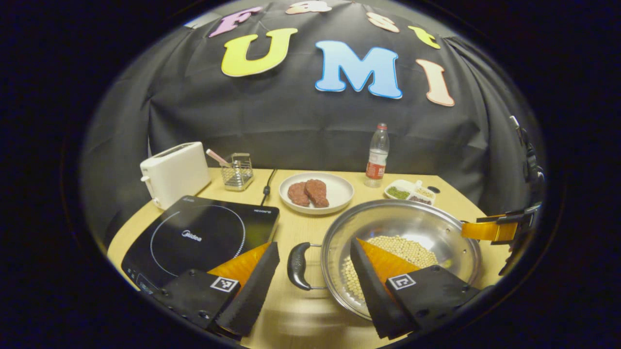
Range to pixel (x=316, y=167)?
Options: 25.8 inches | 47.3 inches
25.8 inches
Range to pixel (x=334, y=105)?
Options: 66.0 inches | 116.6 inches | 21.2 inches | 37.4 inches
21.2 inches
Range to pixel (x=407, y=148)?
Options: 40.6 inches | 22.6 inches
22.6 inches
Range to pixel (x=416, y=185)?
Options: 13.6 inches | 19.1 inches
19.1 inches
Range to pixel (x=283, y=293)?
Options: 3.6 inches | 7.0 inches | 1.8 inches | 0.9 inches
7.0 inches
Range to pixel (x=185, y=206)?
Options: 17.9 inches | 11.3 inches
11.3 inches
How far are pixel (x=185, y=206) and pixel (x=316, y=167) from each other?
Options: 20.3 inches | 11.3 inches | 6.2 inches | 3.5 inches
20.3 inches
